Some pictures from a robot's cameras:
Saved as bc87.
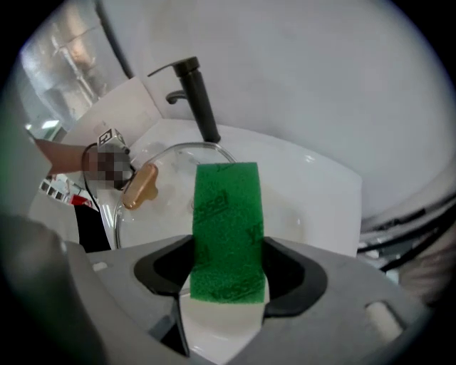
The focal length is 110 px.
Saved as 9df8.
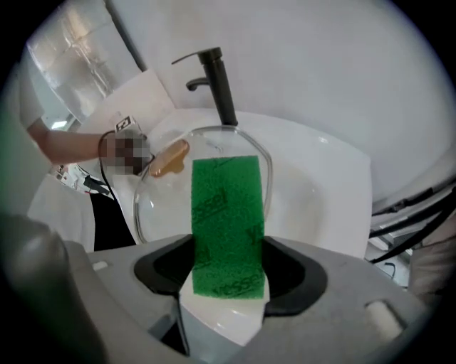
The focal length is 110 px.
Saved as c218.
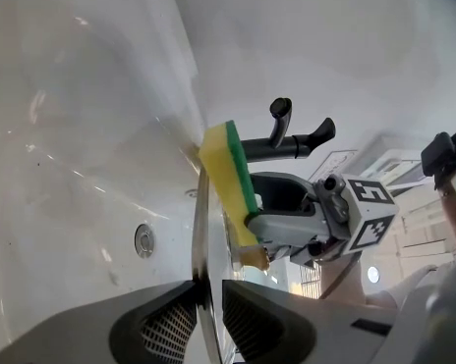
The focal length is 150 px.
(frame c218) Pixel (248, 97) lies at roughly 0.252 m from the camera.
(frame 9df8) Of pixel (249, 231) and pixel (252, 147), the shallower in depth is pixel (249, 231).
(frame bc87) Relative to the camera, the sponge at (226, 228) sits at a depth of 0.091 m.
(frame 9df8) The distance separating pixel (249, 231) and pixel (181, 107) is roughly 0.583 m.
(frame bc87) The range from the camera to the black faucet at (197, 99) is 0.162 m.
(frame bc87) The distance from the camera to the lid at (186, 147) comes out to 0.259 m.
